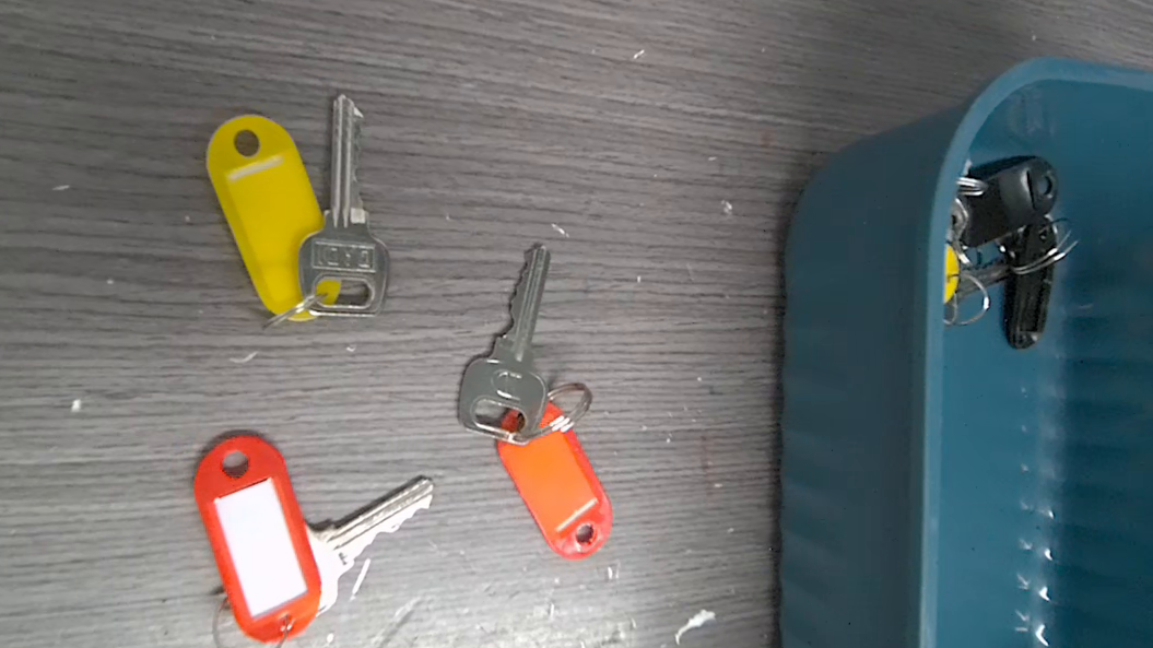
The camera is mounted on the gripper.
Quick check: width of the yellow tag at [261, 181]? -> ~2.2cm
How long is it, the red tag at [239, 482]? -> ~4.9cm
The red tag at [239, 482] — how wide is it in reality? -> ~2.2cm
How far does the yellow tag at [261, 181] lie from the point of view of this shot? -> ~18.0cm
